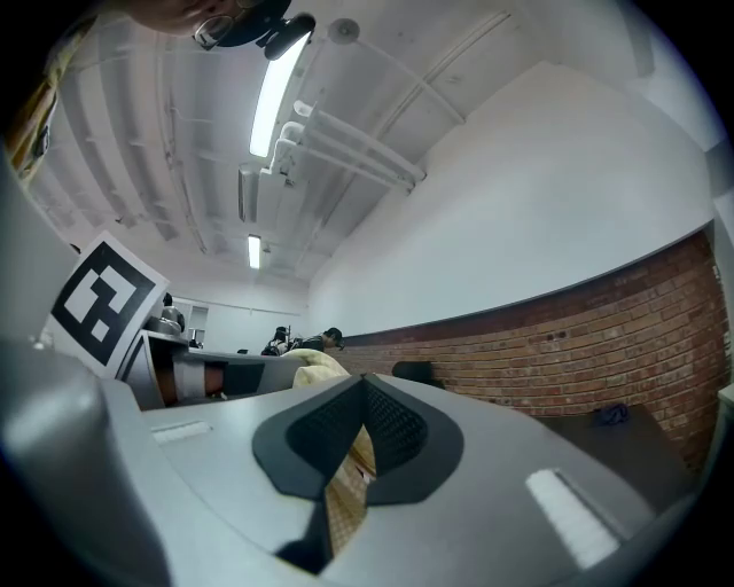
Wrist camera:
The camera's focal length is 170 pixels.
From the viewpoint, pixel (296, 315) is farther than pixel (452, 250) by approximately 2.94 m.
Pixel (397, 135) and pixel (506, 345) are 2.03 m apart.
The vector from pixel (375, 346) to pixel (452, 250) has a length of 1.38 m.
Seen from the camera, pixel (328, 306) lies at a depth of 3.16 m.
